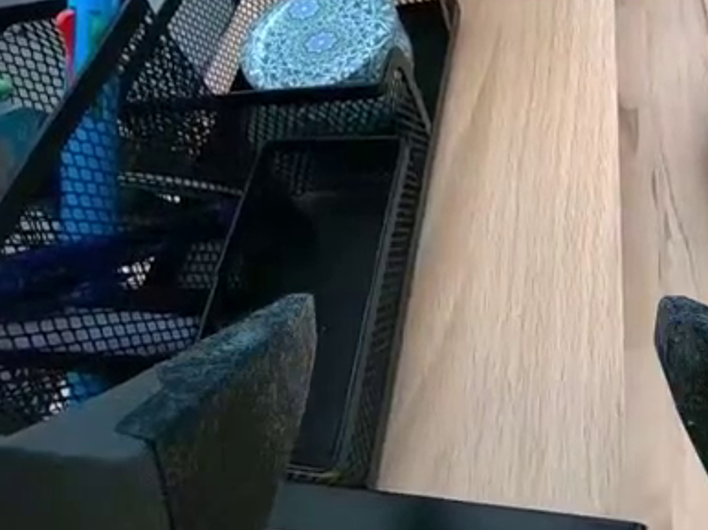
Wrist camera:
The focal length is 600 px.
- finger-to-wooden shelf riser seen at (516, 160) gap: 11.9 centimetres
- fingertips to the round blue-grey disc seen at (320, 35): 5.4 centimetres left, 4.5 centimetres up and 13.1 centimetres forward
